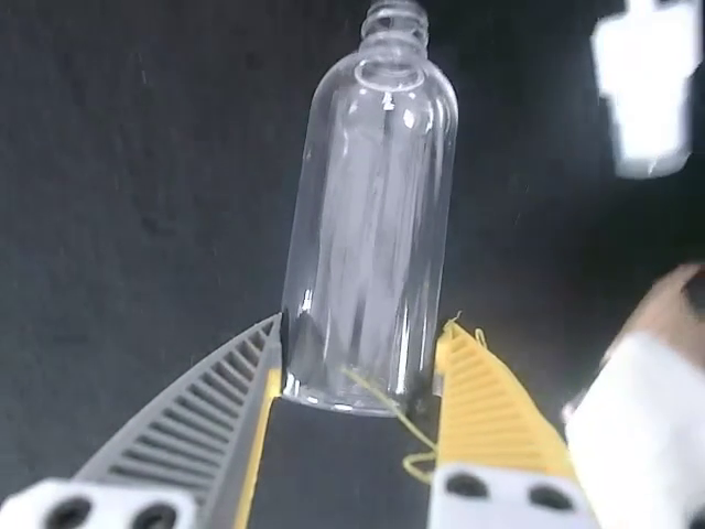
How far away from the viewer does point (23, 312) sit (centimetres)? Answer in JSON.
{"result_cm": 26.9}
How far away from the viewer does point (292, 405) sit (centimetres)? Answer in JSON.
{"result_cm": 22.7}
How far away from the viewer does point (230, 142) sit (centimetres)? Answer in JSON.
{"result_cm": 19.5}
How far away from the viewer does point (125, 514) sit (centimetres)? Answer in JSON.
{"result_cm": 7.0}
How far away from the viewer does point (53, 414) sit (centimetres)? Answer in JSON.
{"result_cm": 28.8}
